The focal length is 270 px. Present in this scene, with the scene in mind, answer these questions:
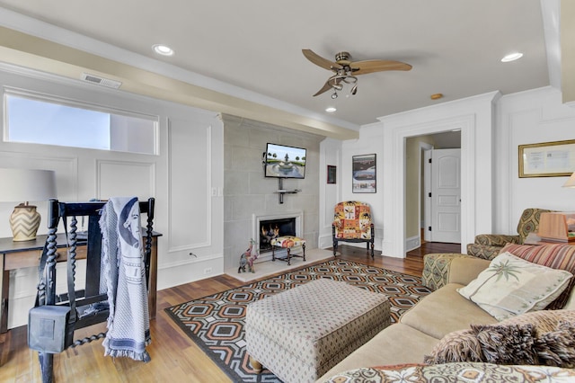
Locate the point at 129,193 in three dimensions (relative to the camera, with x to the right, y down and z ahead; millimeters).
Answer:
(-1734, 25, 2998)

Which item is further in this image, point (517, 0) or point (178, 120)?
point (178, 120)

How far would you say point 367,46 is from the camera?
241 cm

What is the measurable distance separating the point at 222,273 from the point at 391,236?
2.89 meters

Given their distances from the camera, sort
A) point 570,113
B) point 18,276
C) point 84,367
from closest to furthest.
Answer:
point 84,367
point 18,276
point 570,113

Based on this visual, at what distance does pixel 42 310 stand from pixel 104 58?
2.01 meters

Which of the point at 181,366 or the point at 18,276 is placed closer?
the point at 181,366

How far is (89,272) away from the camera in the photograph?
1705 millimetres

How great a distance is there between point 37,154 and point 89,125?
523mm

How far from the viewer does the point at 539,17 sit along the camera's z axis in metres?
2.00

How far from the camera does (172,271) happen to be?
3311 millimetres

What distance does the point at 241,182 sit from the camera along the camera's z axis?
410 centimetres

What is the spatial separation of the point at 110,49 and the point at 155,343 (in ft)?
8.11

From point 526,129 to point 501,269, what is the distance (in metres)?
2.92

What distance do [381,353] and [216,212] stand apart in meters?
2.95

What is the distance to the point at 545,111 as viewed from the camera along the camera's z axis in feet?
11.3

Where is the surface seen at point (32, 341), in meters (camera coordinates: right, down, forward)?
(-1.41, 0.83, 1.51)

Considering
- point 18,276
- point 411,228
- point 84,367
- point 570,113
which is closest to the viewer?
point 84,367

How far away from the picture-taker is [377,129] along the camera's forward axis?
5105 mm

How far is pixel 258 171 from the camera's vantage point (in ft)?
14.2

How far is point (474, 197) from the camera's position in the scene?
3.74 metres

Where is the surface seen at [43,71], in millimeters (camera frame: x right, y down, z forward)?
(-2139, -1052, 2391)

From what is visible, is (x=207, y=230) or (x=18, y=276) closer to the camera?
(x=18, y=276)
